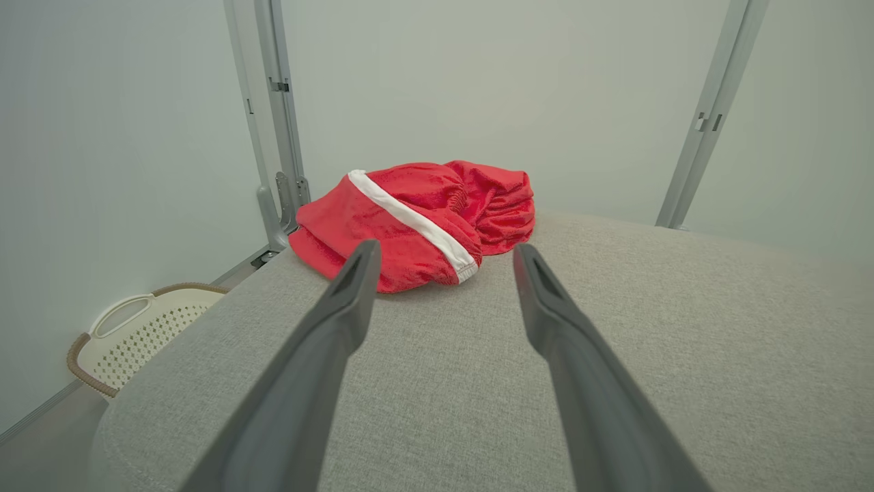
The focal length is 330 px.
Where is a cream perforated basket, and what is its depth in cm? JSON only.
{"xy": [136, 335], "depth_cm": 57.8}
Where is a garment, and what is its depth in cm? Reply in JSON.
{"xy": [416, 222], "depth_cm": 30.5}
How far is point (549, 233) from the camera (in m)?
0.426
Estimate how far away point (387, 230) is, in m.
0.319
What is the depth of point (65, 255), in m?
0.479
